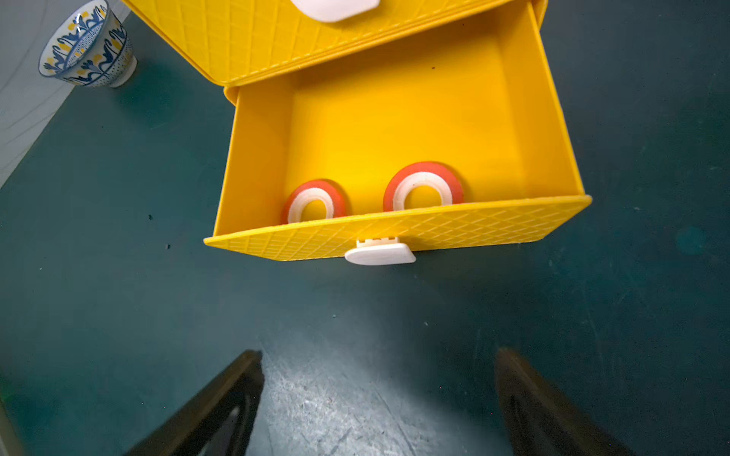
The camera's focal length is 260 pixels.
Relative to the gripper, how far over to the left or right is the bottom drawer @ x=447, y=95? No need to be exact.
Right 6 centimetres.
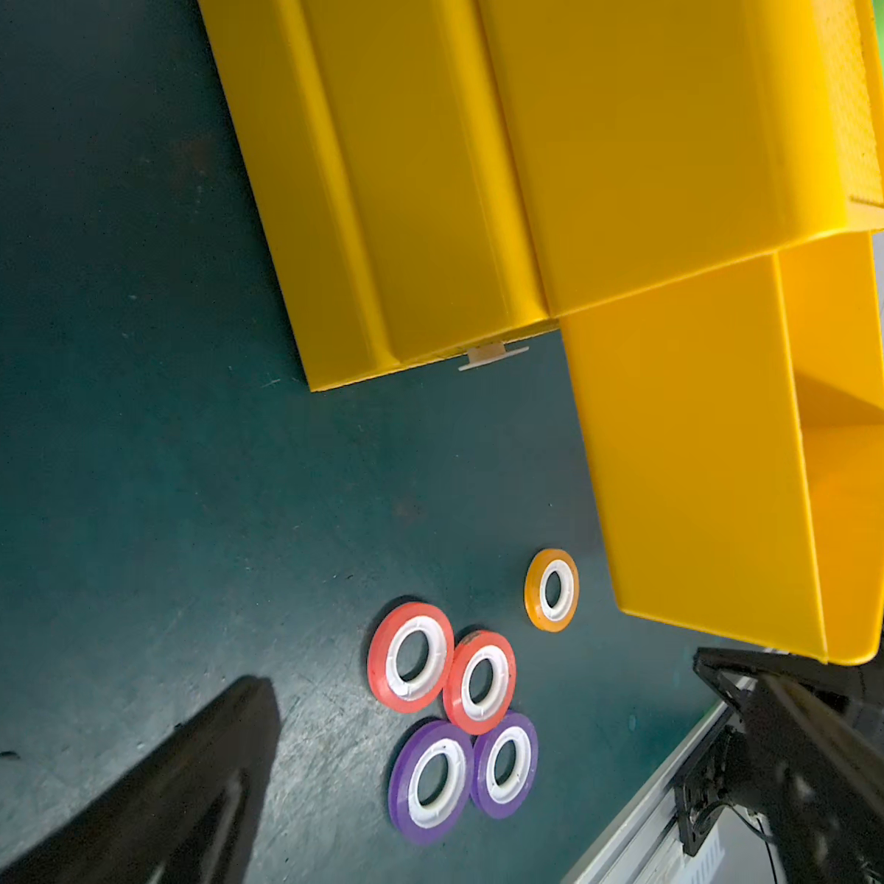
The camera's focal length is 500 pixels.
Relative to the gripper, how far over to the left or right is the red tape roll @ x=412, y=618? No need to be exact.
Left 6 centimetres.
